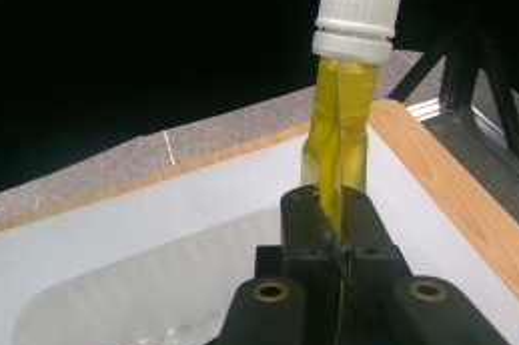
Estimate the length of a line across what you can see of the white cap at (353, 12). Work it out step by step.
True size ≈ 1.8 cm
Opposite edges: (319, 7), (395, 19)
Size in pixels = √((395 − 319)² + (19 − 7)²) = 77 px
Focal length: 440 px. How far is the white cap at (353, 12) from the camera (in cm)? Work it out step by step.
Depth = focal length × true size ÷ size in pixels = 440 × 1.8 ÷ 77 = 10.3 cm
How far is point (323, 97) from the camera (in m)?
0.11
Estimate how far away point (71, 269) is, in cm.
41.6
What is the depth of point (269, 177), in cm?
47.0
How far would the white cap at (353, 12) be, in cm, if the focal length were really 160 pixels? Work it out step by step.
Depth = focal length × true size ÷ size in pixels = 160 × 1.8 ÷ 77 = 3.7 cm
